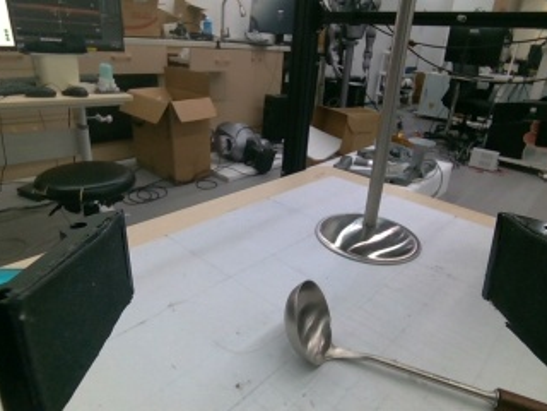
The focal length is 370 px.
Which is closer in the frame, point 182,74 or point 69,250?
point 69,250

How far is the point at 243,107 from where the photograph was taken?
10.673 feet

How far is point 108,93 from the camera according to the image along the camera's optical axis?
5.359 feet

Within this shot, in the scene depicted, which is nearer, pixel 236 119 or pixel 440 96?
pixel 236 119

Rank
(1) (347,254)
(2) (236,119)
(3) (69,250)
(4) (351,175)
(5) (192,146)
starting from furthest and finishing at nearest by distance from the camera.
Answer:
1. (2) (236,119)
2. (5) (192,146)
3. (4) (351,175)
4. (1) (347,254)
5. (3) (69,250)

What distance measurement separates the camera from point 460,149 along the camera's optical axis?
3.58 metres

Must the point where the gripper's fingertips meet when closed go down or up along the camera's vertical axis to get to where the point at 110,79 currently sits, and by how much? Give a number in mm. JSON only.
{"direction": "up", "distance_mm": 575}

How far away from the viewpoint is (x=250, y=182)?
2430 millimetres

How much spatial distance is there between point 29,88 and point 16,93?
0.08 meters

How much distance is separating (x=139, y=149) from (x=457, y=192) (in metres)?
2.33

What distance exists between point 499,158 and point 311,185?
3433 mm

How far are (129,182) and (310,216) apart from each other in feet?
2.82

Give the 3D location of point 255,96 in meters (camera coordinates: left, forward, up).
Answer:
(0.160, 3.323, 0.972)

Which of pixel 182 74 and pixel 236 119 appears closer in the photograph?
pixel 182 74

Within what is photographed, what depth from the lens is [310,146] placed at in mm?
2773

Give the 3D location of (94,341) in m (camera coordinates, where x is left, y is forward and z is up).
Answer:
(0.037, 0.077, -0.029)

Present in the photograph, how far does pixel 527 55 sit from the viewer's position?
375.7 centimetres

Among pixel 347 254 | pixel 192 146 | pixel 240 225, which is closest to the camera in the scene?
pixel 347 254

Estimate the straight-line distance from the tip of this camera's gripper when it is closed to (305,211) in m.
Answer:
0.51

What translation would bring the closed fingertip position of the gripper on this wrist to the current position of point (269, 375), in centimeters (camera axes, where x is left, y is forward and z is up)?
(1.2, 19.4, -13.4)

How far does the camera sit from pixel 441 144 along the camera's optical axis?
12.174 ft

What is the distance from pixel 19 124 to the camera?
1851 millimetres

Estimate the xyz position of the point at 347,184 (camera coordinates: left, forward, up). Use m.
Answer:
(-0.152, 0.761, 0.044)

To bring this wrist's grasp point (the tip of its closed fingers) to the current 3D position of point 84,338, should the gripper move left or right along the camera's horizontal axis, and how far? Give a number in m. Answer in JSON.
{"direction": "left", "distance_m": 0.046}

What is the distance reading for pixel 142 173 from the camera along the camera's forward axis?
245.6cm

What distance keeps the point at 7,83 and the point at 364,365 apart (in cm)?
187.4

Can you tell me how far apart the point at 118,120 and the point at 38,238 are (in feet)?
3.65
